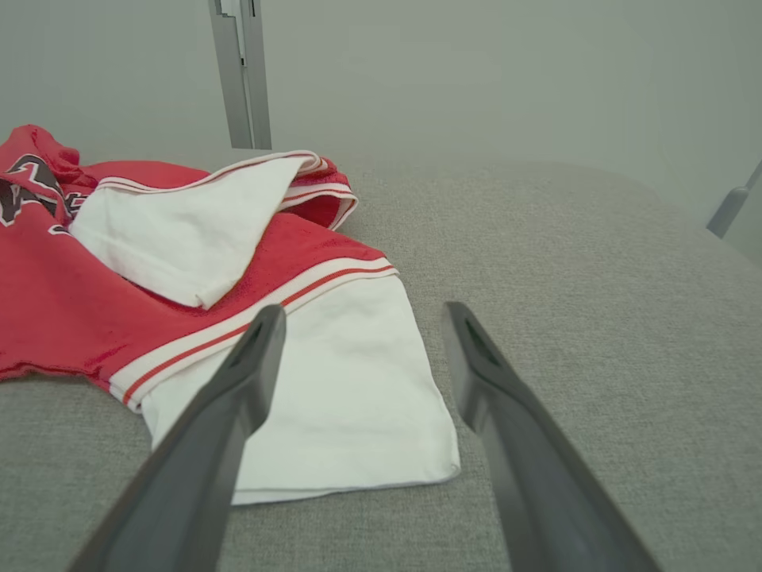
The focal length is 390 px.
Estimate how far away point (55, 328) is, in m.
0.20
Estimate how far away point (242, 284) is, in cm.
21.7
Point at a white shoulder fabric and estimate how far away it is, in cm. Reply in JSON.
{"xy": [354, 434], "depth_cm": 17.3}
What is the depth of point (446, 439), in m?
0.17
